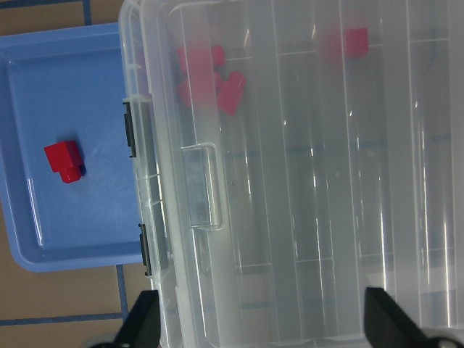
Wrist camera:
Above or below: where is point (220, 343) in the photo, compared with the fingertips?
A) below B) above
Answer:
A)
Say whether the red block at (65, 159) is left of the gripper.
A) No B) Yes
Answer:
B)
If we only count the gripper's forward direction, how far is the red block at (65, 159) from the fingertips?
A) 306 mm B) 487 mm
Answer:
A)
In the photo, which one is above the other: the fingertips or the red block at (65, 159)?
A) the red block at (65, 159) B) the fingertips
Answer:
A)
